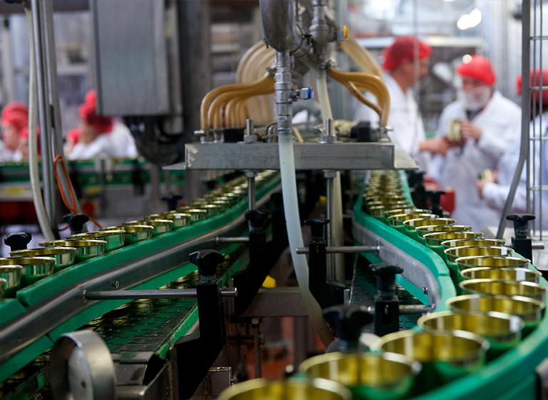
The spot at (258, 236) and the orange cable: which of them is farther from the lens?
the orange cable
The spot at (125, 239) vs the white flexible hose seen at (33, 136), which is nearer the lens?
the spot at (125, 239)
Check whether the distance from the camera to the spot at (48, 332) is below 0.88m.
no
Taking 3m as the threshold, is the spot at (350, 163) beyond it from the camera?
no
